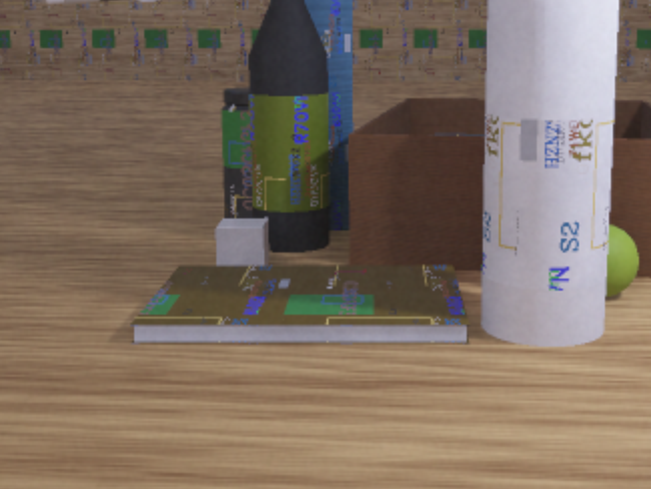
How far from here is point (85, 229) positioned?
1.02m

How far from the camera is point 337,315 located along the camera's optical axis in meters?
0.67

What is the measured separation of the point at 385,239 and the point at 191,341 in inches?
9.63

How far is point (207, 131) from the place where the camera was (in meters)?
1.89

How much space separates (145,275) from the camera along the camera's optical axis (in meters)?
0.83

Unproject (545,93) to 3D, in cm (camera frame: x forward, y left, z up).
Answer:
(59.7, -14.3, 9.8)

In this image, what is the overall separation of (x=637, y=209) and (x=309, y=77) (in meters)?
0.32

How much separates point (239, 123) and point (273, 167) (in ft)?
0.28

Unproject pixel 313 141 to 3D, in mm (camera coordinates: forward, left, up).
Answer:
(885, 11, 98)

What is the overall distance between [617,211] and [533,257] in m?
0.20

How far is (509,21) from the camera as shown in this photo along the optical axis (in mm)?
600

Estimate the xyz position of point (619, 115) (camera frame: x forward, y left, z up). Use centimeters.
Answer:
(114.6, -36.9, 16.2)

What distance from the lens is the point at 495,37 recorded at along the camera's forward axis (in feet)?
2.02

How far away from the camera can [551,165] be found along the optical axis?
0.61 meters

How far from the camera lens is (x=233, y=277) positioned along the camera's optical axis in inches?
30.24

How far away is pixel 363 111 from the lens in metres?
2.28
